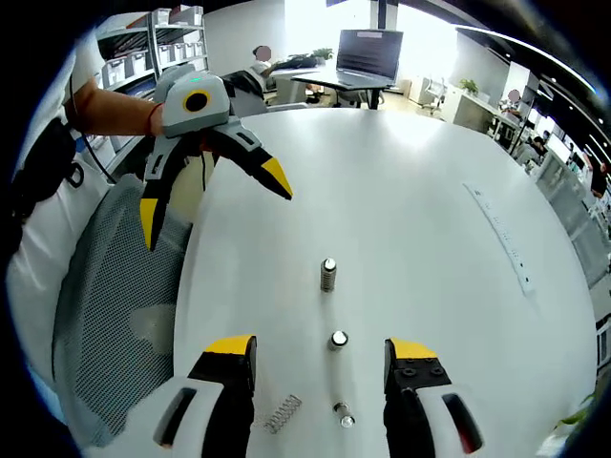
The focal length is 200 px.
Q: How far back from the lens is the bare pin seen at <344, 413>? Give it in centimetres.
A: It's about 15.7 cm away.
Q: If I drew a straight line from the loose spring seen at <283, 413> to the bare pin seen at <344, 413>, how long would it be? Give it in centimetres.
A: Approximately 6.5 cm.
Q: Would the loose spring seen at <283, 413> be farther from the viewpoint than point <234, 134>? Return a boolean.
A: false
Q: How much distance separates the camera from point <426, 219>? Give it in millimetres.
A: Looks like 304 mm.
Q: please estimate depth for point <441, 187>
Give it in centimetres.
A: Roughly 35.5 cm from the viewpoint.
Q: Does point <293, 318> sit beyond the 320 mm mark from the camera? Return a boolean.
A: false
